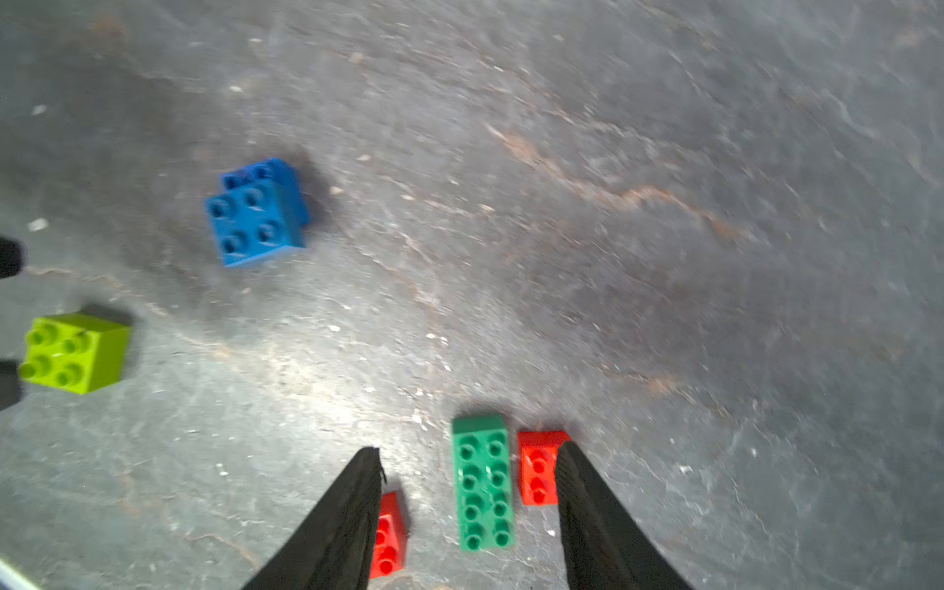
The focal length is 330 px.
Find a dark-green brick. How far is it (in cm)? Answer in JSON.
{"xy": [482, 482], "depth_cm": 18.8}
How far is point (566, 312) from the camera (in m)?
0.206
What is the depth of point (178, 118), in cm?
18.9
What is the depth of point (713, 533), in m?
0.218
